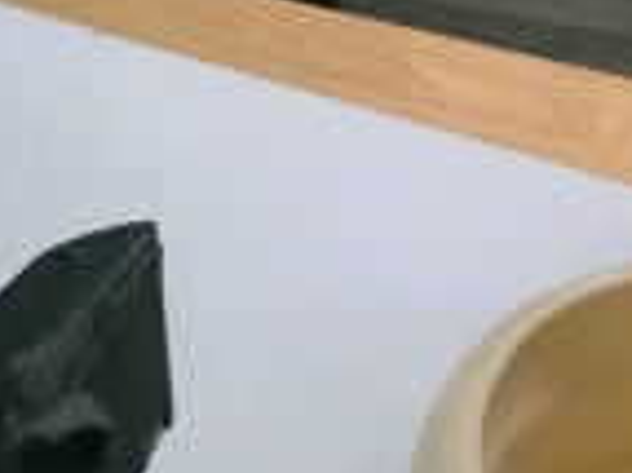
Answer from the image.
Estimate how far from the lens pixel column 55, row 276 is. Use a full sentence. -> Judging by eye, pixel column 55, row 276 is 89 mm from the camera.
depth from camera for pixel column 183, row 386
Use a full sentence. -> Pixel column 183, row 386 lies at roughly 313 mm from the camera.
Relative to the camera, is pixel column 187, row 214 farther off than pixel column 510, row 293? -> Yes
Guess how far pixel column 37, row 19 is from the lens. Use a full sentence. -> The camera depth at pixel column 37, row 19 is 534 mm.
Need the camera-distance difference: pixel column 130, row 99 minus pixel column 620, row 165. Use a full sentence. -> The depth of pixel column 130, row 99 exceeds that of pixel column 620, row 165 by 64 mm.
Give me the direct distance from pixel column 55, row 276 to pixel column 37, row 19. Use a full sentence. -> The distance from pixel column 55, row 276 to pixel column 37, row 19 is 478 mm.
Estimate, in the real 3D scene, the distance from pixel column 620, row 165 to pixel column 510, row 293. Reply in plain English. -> Straight-line distance, pixel column 620, row 165 to pixel column 510, row 293: 111 mm.
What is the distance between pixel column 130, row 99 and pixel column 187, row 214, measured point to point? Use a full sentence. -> In the real scene, pixel column 130, row 99 and pixel column 187, row 214 are separated by 101 mm, point to point.
